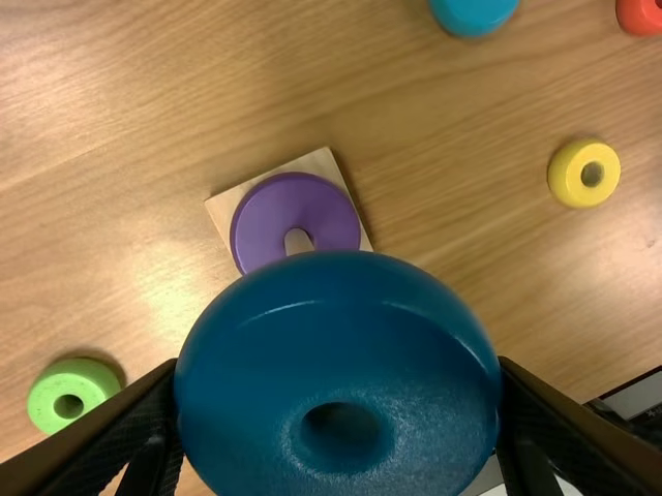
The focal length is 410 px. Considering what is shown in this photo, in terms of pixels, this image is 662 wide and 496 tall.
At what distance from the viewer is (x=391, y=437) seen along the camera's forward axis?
0.252 feet

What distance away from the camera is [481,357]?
0.239 feet

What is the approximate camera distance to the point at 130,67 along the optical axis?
0.237 meters

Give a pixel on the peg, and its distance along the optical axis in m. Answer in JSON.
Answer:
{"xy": [299, 241], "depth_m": 0.211}

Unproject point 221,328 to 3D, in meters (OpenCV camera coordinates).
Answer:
(-0.020, 0.015, 0.072)

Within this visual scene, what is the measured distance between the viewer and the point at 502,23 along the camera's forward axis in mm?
252

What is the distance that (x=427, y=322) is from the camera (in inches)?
2.76

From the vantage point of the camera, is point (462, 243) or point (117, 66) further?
point (462, 243)

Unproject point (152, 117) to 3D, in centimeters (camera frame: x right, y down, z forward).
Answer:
(-11.1, -7.9, 24.5)

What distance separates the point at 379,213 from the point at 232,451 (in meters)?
0.220

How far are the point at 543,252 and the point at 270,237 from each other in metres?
0.213

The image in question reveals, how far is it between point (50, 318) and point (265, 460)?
251mm

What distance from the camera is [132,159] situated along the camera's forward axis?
0.248 metres

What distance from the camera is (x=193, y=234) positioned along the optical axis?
0.867 ft

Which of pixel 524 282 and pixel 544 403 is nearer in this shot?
pixel 544 403

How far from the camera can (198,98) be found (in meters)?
0.247

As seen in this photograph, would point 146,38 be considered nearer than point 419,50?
Yes

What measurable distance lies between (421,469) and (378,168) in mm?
219
